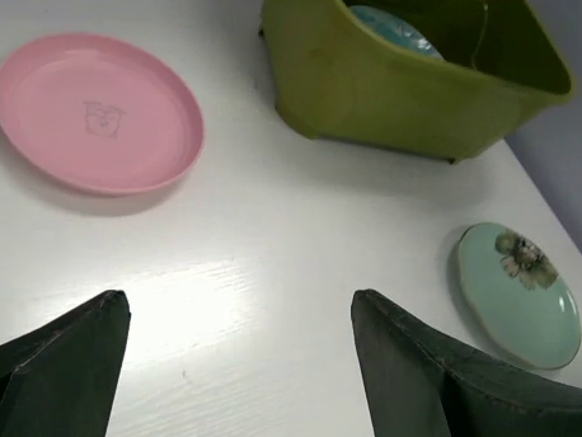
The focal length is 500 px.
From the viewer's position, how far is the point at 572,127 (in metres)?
0.800

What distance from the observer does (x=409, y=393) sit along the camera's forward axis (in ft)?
0.311

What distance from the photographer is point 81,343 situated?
106mm

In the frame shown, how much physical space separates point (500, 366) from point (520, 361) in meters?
0.558

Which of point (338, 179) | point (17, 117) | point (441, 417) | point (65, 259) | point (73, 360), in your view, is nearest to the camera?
point (441, 417)

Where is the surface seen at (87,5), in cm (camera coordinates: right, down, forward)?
(-23.5, -24.5, 56.7)

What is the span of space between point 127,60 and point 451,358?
0.525m

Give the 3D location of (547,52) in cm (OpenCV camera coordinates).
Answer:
(34.3, -22.2, 69.9)

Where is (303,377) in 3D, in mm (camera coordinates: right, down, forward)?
(11, 145, 445)

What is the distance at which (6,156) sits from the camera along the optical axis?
1.384ft

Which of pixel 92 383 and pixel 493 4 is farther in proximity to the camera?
pixel 493 4

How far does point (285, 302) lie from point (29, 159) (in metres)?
0.262

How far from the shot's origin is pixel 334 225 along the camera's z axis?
1.862 ft

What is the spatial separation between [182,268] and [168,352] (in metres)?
0.080

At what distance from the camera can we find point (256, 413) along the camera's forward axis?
407 millimetres

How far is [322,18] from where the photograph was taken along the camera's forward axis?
20.64 inches

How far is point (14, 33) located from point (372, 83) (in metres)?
0.374

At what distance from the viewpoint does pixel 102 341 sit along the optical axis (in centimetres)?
12.0

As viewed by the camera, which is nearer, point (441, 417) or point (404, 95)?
point (441, 417)

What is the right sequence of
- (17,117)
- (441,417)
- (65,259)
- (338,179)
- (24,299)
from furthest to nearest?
(338,179) > (17,117) > (65,259) > (24,299) > (441,417)

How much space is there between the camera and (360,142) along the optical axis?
66.8 centimetres

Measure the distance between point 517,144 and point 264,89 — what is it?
1.559 feet

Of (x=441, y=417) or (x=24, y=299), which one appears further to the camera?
(x=24, y=299)
